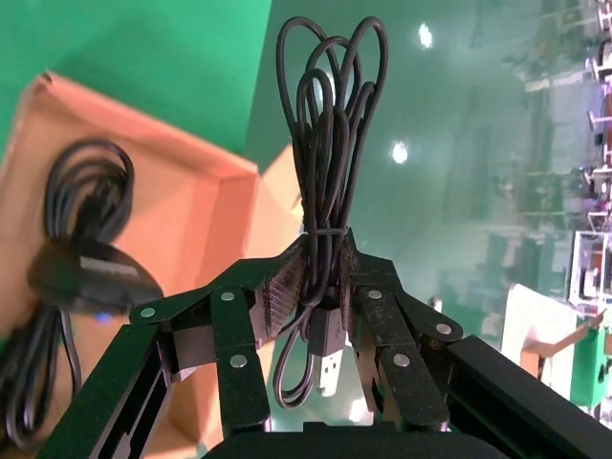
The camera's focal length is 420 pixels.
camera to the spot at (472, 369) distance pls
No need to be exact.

About 9cm.

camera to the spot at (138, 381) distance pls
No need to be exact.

About 9cm.

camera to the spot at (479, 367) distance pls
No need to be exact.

About 9cm.

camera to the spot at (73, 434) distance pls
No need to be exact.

About 7cm.

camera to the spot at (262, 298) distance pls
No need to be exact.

About 12cm.

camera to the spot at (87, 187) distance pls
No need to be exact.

About 29cm.

